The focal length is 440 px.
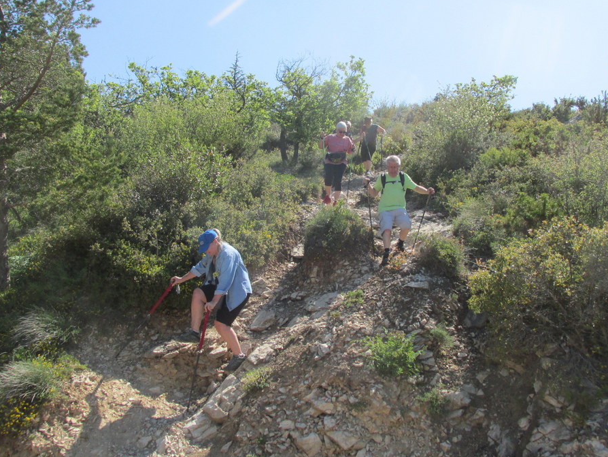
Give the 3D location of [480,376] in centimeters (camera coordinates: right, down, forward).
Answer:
(208, 174, 515)

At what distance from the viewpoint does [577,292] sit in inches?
184

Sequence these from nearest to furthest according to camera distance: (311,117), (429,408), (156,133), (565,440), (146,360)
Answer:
(565,440)
(429,408)
(146,360)
(156,133)
(311,117)

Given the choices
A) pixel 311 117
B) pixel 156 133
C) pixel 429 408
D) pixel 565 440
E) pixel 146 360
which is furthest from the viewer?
pixel 311 117

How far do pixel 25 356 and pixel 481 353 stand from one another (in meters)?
6.36

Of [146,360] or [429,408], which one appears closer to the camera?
[429,408]

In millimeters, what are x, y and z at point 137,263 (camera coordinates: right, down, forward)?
(-2742, 571, 7285)

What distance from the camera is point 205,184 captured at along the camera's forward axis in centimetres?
874

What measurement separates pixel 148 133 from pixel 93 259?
465 centimetres

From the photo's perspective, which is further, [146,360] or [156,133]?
[156,133]

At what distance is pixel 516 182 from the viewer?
888cm

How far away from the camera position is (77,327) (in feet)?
23.3

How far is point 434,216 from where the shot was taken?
9.58 metres

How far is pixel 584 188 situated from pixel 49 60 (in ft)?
30.8

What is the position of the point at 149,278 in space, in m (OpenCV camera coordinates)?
(-2.50, 0.81, 7.19)

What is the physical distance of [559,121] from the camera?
15049mm

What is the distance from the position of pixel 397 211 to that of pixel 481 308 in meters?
2.48

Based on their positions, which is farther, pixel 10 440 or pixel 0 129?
pixel 0 129

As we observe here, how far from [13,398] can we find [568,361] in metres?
6.66

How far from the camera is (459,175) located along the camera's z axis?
10457 millimetres

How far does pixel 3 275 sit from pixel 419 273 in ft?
24.1

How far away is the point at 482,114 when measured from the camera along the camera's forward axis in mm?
12395

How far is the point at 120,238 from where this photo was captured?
7.76 meters
